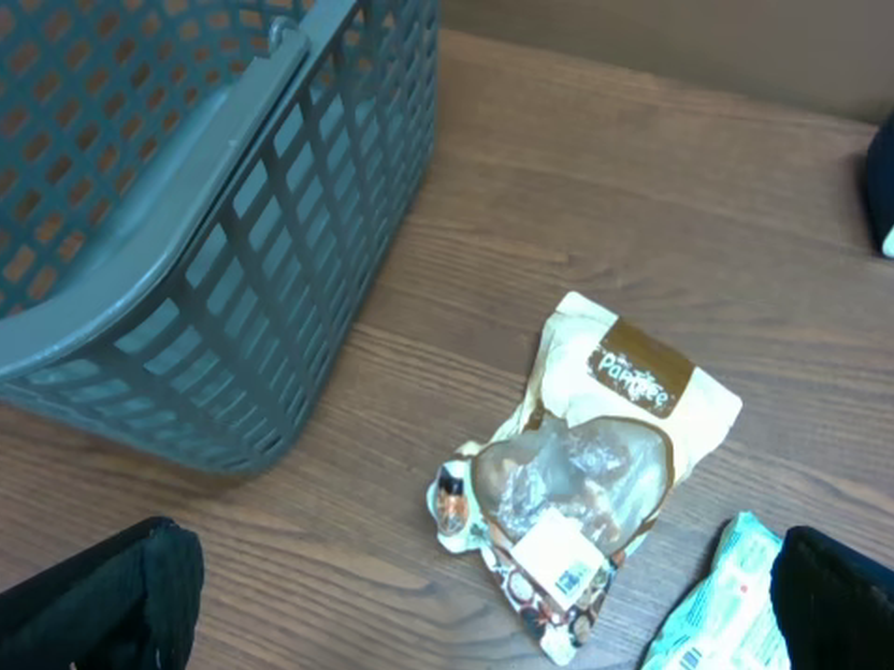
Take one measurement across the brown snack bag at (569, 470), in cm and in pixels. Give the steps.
True size ≈ 20.6 cm
Edges: (496, 578), (656, 344)
Apparent size = √((656 − 496)² + (578 − 344)²) = 283 px
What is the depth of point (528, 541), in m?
0.38
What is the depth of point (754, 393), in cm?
46.2
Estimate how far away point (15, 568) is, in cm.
41.0
